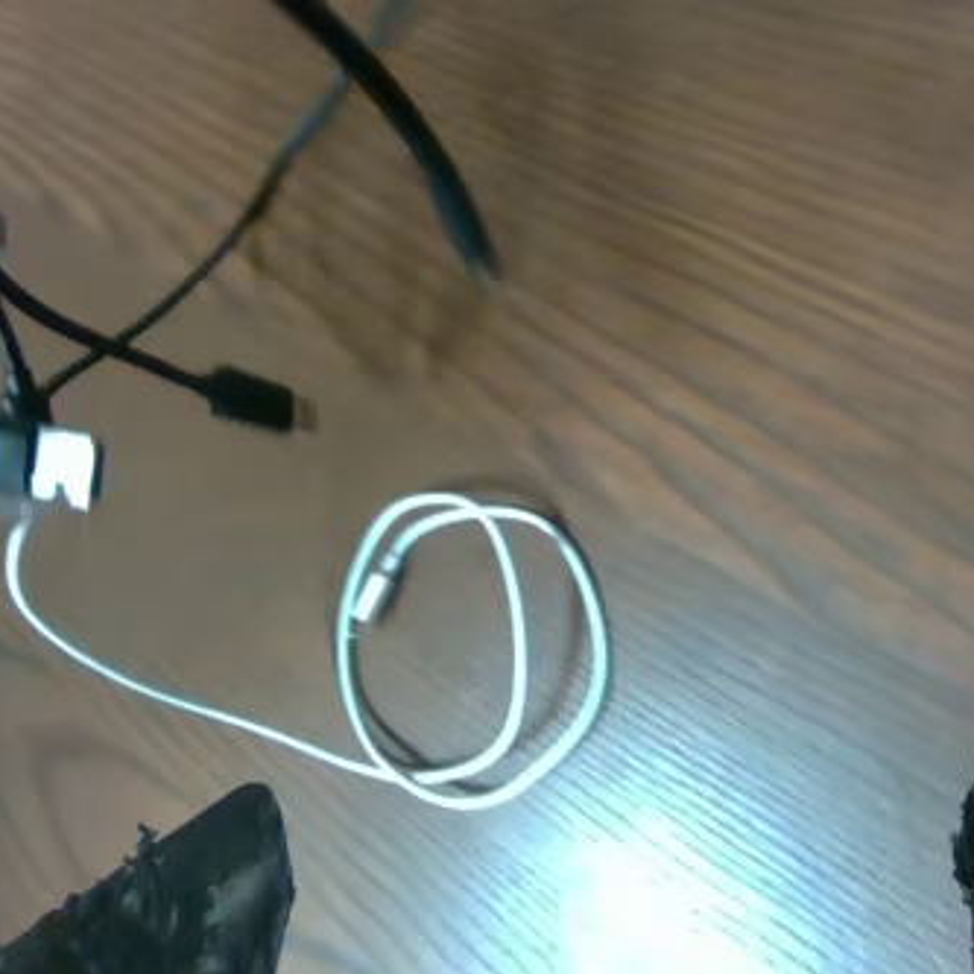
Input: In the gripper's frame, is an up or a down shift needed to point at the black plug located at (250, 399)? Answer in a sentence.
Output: Move down.
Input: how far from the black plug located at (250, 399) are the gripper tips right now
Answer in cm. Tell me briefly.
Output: Looks like 32.3 cm.
